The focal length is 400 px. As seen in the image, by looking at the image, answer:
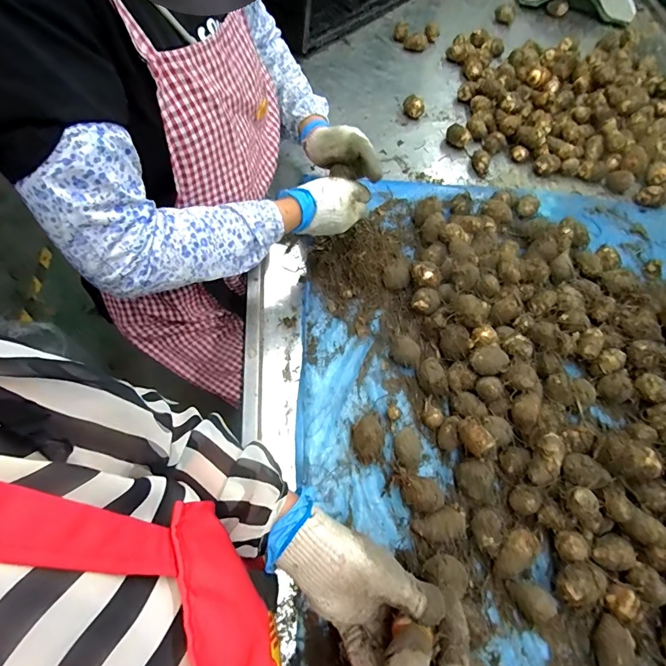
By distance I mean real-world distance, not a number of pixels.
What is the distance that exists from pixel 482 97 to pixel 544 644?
933mm

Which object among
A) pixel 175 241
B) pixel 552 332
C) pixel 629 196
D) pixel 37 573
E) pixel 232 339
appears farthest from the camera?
pixel 629 196

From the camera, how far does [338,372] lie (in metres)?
0.58

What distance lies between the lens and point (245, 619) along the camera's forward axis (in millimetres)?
255

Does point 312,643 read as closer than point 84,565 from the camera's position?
No

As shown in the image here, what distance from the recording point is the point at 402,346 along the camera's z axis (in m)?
0.58

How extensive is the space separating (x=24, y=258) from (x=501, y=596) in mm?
1787

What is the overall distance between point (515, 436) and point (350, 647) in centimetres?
31.3

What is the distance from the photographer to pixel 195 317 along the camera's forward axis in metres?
0.61

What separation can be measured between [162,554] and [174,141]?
0.37m

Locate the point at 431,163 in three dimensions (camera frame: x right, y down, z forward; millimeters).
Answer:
(194, -335, 797)

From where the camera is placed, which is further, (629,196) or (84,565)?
(629,196)

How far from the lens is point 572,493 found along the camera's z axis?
1.542 ft

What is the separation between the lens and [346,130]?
542mm

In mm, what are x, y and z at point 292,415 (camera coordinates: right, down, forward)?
(-56, 113, 553)

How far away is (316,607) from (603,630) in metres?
0.34

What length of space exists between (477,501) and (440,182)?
0.56 metres

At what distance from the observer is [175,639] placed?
0.683 ft

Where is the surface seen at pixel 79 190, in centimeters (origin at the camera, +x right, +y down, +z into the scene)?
(-21.6, -12.2, 34.4)

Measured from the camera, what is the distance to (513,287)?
0.61m

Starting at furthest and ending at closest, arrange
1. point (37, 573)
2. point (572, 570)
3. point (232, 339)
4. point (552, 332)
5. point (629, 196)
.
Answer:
point (629, 196) > point (232, 339) > point (552, 332) > point (572, 570) > point (37, 573)

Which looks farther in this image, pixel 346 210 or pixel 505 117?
pixel 505 117

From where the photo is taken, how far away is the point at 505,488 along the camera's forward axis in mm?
518
